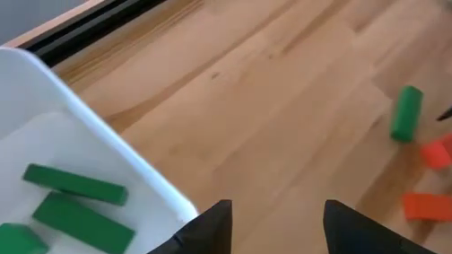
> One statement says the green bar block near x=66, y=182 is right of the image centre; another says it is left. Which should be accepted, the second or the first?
the second
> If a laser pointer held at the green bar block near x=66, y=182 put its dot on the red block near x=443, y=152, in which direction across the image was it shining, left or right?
right
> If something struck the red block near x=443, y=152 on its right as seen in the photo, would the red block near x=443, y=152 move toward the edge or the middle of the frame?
the middle
